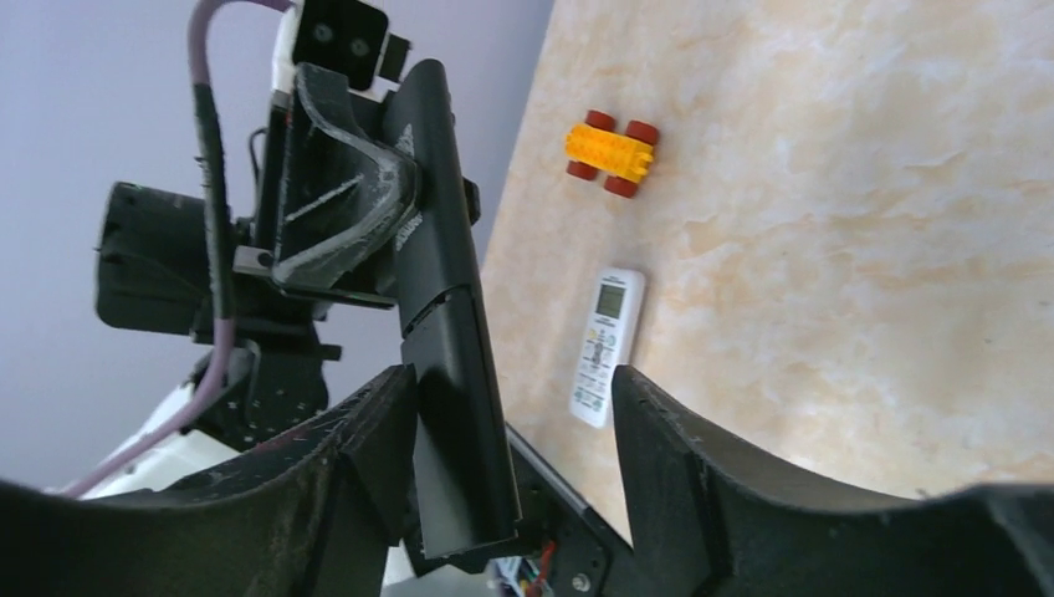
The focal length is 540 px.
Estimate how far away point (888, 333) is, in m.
0.287
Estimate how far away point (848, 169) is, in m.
0.318
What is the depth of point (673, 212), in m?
0.430
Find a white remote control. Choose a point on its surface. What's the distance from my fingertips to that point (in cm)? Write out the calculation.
Where the fingertips would meet: at (512, 376), depth ≈ 14.9 cm
White remote control: at (620, 286), depth ≈ 43.8 cm
Ahead = object depth − fingertip depth = 43.8 − 14.9 = 28.9 cm
Right of the fingertips ≈ 8.0 cm
Down from the fingertips ≈ -3.3 cm
Total distance = √(ahead² + right² + down²) = √(28.9² + 8.0² + (-3.3)²) = 30.2 cm
